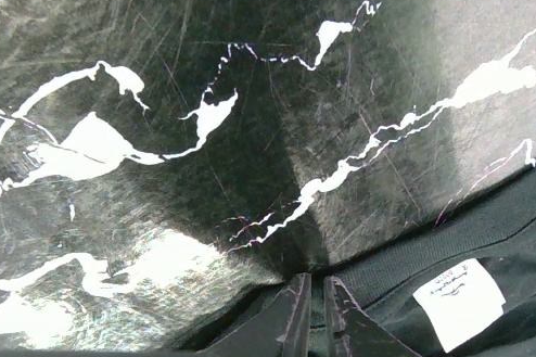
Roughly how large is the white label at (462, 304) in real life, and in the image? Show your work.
True size: about 2.7 cm
Opposite edges: (444, 273), (479, 332)
Size in pixels = sqrt((479 - 444)^2 + (332 - 273)^2) = 69 px
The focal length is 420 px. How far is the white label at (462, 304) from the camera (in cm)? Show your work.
Distance = focal length * true size / size in pixels = 420 * 2.7 / 69 = 16.4 cm
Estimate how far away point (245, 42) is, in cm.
9.4
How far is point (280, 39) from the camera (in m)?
0.096
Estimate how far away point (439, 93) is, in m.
0.119
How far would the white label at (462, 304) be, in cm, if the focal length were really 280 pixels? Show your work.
Distance = focal length * true size / size in pixels = 280 * 2.7 / 69 = 11.0 cm
